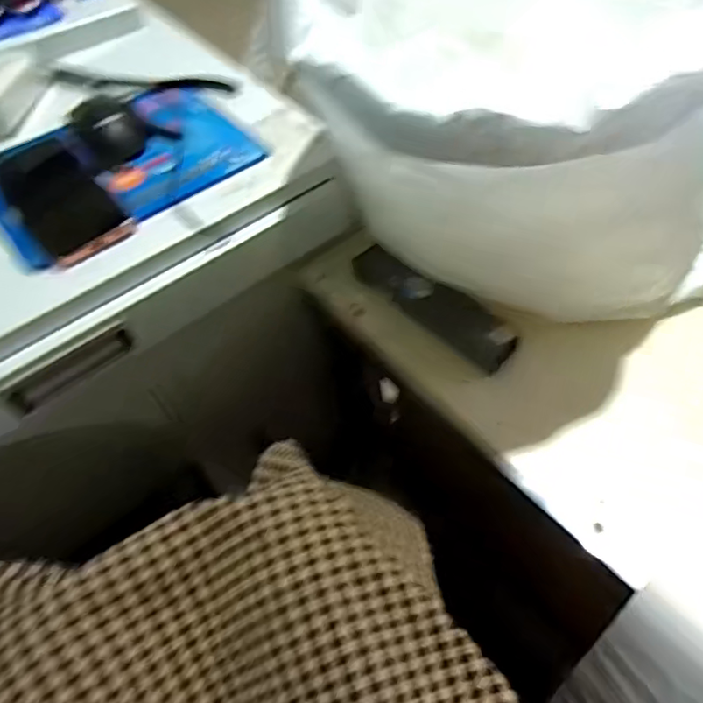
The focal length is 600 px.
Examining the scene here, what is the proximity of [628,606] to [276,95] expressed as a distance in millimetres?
625

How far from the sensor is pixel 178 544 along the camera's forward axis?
1.616ft

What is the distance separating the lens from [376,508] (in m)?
0.540

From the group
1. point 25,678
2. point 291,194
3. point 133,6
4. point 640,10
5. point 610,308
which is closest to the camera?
point 640,10

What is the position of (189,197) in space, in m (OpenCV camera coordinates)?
(-0.153, -0.152, 0.595)

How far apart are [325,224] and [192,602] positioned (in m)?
0.371

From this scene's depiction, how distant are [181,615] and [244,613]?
0.054 metres

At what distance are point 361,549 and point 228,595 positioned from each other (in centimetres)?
10.3

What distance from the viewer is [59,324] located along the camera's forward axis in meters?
0.542

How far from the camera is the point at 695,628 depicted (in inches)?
17.36

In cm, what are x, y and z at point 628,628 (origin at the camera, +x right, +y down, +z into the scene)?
(21.8, 21.5, 46.0)

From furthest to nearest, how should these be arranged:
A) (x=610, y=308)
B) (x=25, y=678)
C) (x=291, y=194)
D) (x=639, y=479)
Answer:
(x=291, y=194) → (x=610, y=308) → (x=639, y=479) → (x=25, y=678)

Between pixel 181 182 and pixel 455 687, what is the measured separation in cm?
50.0

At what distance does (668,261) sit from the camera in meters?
0.497

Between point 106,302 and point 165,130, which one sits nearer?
point 106,302

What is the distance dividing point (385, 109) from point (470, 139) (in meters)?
0.054

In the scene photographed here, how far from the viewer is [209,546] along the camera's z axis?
49.0 centimetres

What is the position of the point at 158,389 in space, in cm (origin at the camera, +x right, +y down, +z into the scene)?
(-20.0, 3.6, 67.7)

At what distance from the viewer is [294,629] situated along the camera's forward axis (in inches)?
17.28

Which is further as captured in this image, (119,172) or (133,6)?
(133,6)

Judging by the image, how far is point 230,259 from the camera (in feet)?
2.009

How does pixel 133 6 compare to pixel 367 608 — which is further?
pixel 133 6

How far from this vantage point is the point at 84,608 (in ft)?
1.510
